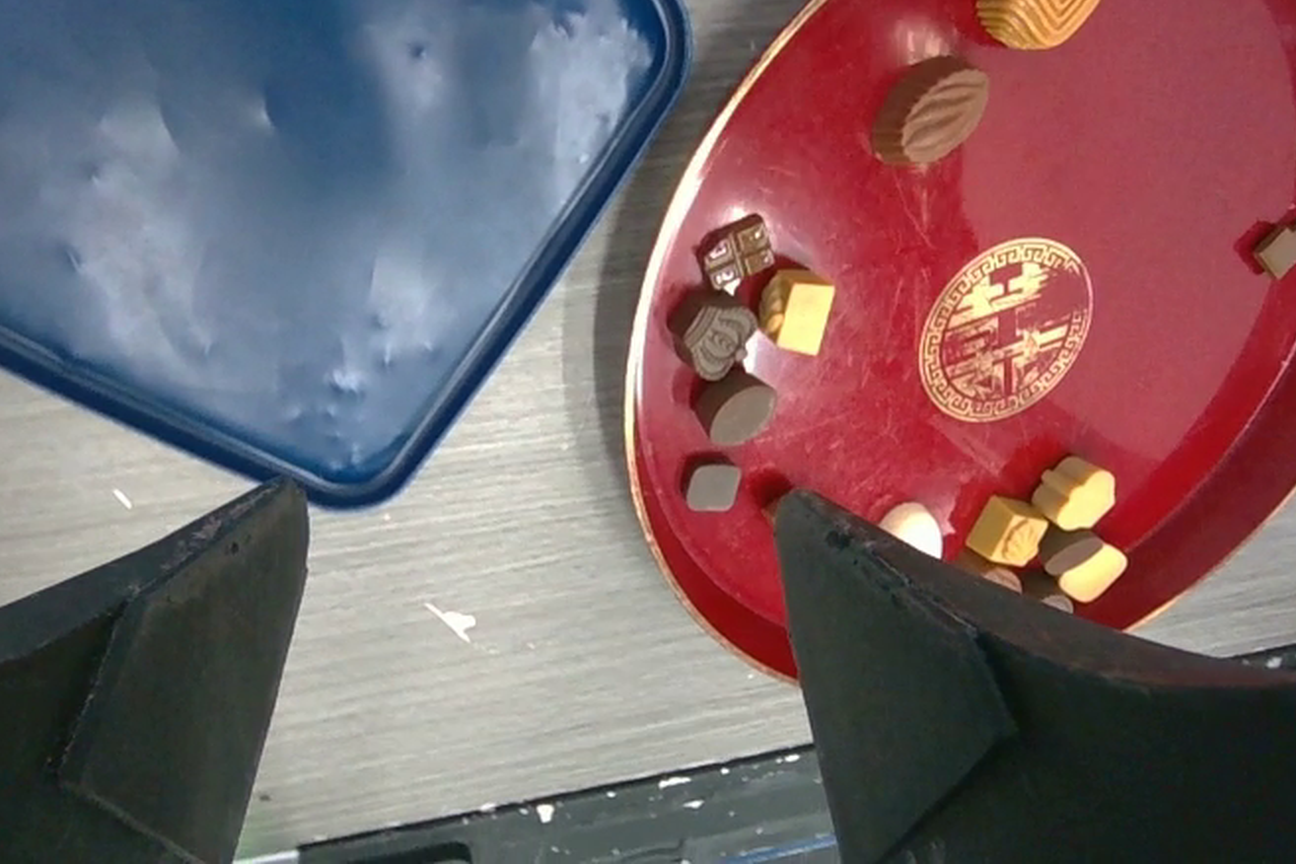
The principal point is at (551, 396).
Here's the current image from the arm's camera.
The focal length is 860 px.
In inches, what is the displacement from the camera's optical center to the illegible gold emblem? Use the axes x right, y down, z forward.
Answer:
(6.5, -1.1, 12.1)
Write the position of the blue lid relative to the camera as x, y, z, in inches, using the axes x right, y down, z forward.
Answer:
(-3.6, -2.6, 9.1)
